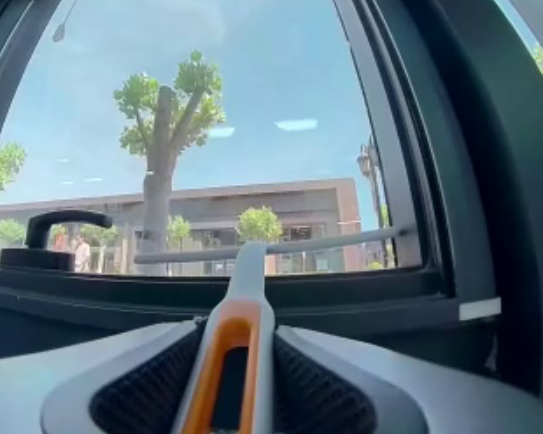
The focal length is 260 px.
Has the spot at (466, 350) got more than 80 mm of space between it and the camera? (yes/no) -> yes
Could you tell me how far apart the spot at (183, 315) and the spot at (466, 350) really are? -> 189 mm
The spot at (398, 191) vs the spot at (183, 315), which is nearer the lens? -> the spot at (183, 315)
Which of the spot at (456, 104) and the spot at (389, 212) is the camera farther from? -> the spot at (389, 212)
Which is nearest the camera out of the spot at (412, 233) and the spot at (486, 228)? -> the spot at (486, 228)
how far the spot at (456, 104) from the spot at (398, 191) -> 85 mm
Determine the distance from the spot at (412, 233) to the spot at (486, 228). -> 55 mm
